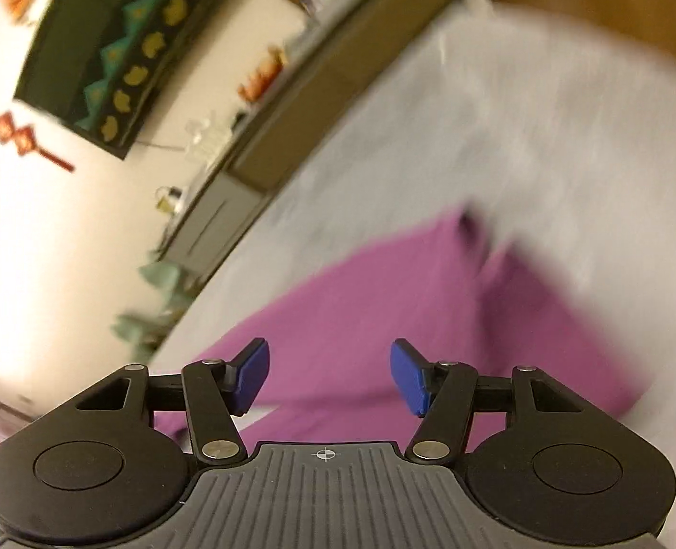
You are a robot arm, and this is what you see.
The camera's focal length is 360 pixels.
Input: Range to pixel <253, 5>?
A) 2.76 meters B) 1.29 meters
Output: B
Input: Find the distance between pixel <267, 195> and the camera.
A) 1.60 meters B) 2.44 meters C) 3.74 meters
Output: A
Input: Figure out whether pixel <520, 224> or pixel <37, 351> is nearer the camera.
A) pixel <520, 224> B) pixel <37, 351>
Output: A
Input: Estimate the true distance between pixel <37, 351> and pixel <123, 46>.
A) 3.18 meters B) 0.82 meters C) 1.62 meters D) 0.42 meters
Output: A
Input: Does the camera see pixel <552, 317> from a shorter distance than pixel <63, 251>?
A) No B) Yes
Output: B
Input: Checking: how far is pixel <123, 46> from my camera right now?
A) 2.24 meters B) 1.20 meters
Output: B
